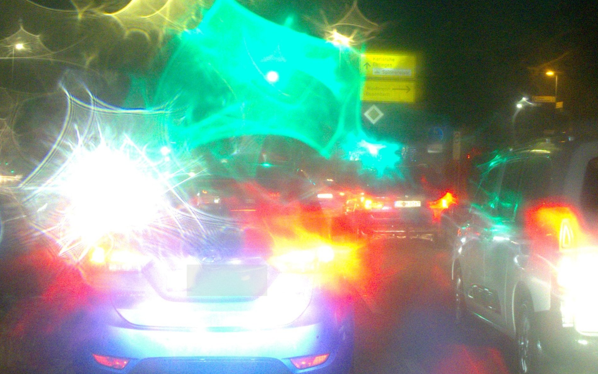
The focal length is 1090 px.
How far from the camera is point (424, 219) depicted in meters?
21.1

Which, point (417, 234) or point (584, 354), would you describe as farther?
point (417, 234)

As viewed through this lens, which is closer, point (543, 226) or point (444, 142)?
point (543, 226)

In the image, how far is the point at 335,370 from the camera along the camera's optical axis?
6142 millimetres

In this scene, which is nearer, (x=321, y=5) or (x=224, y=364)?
(x=224, y=364)

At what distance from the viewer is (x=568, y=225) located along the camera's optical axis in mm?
6932

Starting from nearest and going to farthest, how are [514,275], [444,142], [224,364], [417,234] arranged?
[224,364] < [514,275] < [417,234] < [444,142]

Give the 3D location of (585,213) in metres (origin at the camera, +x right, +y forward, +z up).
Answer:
(1.82, 6.92, -0.17)

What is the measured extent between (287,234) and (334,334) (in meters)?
0.62

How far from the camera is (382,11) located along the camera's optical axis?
4311 centimetres

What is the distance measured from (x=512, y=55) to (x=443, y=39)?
111 inches

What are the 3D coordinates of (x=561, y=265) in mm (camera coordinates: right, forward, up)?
(1668, 6916, -492)

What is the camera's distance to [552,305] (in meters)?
6.93

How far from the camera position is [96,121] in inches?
679

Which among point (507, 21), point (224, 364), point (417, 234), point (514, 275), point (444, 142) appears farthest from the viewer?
point (507, 21)

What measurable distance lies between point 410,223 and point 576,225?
14193 mm

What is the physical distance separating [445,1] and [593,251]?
3704cm

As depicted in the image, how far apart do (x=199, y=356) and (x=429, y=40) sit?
125ft

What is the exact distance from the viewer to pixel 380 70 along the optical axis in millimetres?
43313

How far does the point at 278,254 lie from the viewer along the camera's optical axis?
6157mm

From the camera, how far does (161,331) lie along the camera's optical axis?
6095mm

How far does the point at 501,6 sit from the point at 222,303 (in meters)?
38.1

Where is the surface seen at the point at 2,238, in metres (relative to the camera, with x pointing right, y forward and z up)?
(-2.45, 8.97, -0.42)
